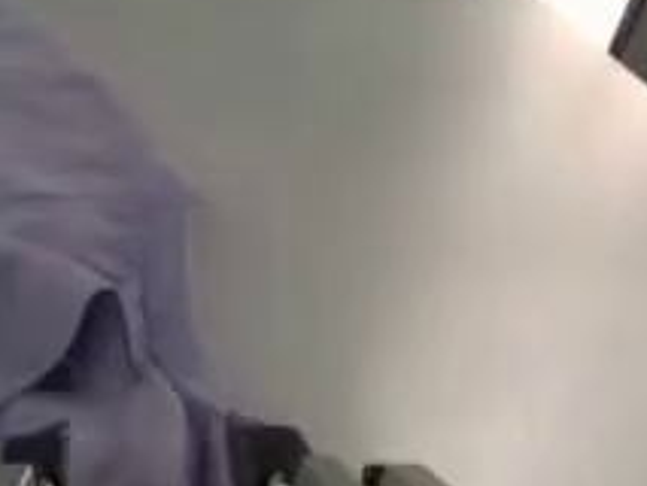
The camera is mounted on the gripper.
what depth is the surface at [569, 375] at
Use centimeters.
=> 35.9 cm.
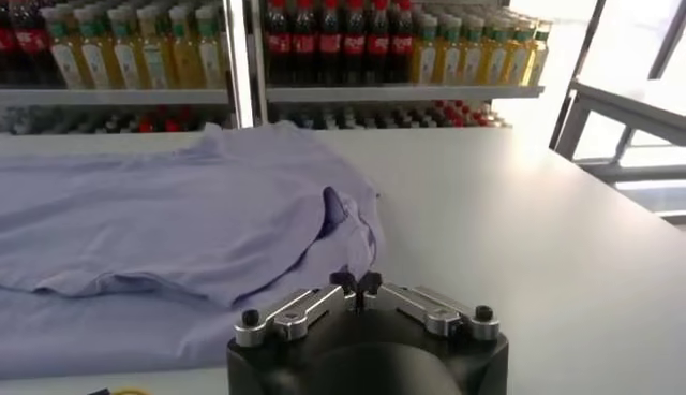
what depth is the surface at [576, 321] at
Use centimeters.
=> 25.2 cm.
